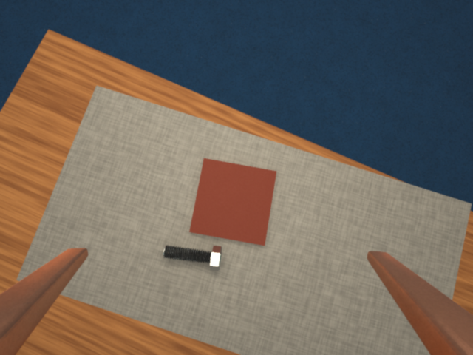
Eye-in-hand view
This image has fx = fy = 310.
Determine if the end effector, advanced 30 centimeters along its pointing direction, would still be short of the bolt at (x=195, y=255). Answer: Nope
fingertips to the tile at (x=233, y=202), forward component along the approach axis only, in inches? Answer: The tile at (x=233, y=202): 10.1 inches.
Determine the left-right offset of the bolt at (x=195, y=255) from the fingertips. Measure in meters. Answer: About 0.043 meters left, I think.
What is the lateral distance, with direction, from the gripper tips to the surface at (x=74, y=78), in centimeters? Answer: About 20.8 centimeters left, I think.
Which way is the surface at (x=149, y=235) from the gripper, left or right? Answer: left
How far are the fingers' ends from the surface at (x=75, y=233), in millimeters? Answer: My estimate: 334 millimeters.
